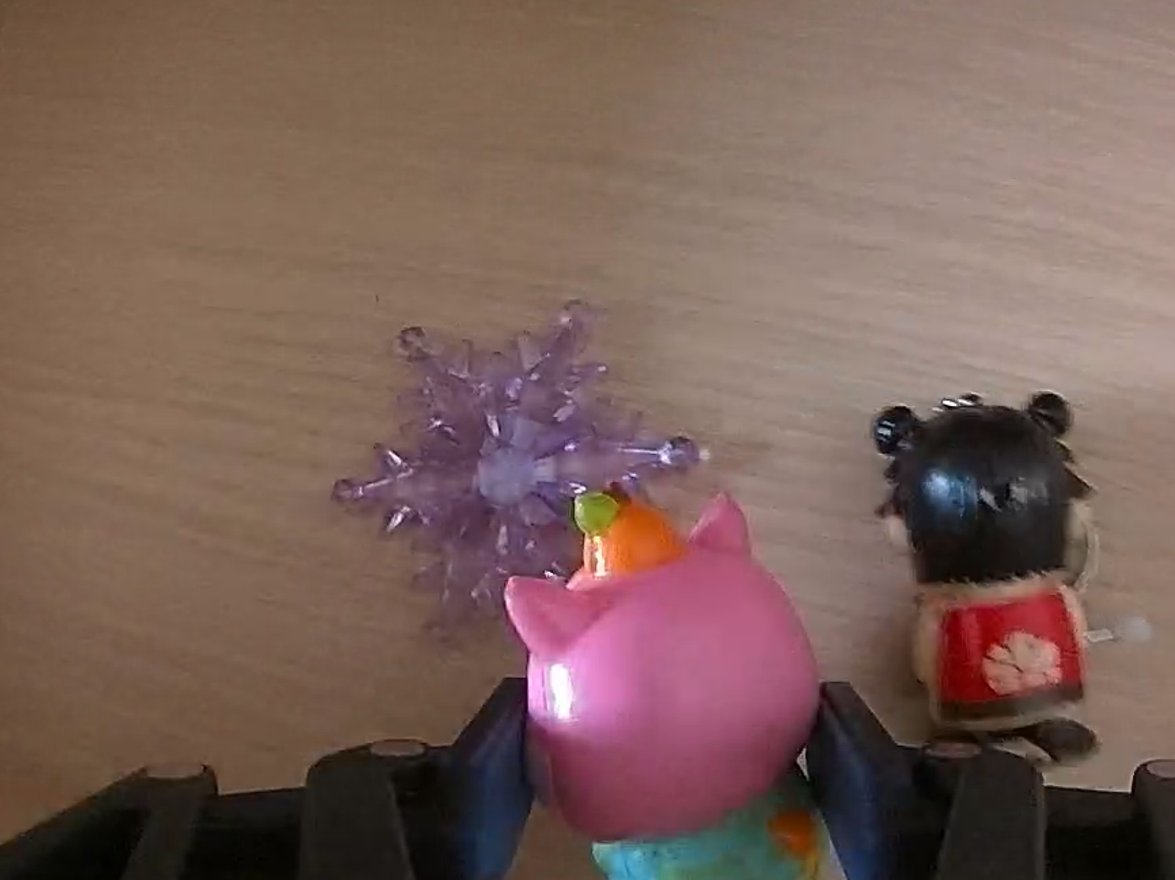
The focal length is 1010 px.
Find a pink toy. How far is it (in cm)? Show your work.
Location: (674, 690)
Edges: (530, 727), (803, 629)
Span in the image = sqrt((803 - 530)**2 + (727 - 629)**2) = 290 px
Physical span ~ 3.4 cm
Depth = focal length * physical span / span in the image = 1010 * 3.4 / 290 = 11.8 cm
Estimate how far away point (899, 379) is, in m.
0.18
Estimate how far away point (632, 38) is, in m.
0.19
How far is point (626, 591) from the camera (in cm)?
11.4
